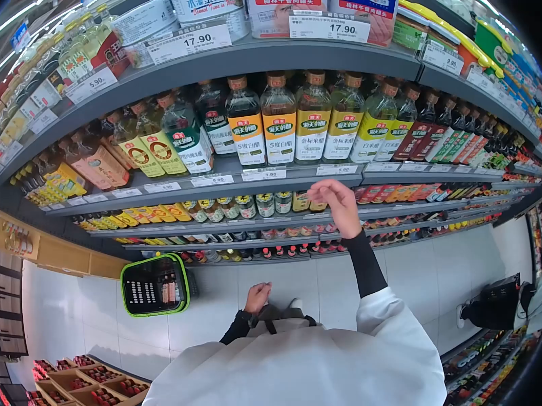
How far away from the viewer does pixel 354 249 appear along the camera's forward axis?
0.394 meters

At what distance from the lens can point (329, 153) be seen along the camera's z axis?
0.457 m

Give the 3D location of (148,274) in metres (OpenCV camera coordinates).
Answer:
(-0.963, 0.568, 1.366)

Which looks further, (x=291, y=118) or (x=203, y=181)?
(x=203, y=181)

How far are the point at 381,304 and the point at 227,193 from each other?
513 millimetres

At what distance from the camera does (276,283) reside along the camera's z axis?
1333mm

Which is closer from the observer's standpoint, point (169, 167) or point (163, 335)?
point (169, 167)

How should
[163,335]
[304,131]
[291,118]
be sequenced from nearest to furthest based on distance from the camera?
[291,118] < [304,131] < [163,335]

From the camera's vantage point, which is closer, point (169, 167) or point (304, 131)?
point (304, 131)

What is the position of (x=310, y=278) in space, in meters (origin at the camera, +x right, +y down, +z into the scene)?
(0.292, 0.539, 1.403)

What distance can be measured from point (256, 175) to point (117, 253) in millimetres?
1259

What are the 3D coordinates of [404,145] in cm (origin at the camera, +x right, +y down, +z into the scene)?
(33.6, -14.5, 42.8)

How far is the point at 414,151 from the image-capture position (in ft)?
1.459

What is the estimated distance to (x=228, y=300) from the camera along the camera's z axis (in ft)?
4.438

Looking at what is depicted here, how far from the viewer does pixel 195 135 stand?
0.384 metres

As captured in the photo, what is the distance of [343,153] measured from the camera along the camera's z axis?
0.456 meters

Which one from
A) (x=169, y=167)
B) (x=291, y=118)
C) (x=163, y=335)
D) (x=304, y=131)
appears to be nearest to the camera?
(x=291, y=118)

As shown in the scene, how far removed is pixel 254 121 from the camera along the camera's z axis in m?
0.366

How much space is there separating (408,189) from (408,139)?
1.134 feet

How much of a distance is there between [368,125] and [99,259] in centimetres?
147.4

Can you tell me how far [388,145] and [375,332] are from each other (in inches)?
16.16

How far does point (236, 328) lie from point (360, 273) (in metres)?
0.353

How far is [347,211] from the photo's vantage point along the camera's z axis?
1.212 ft
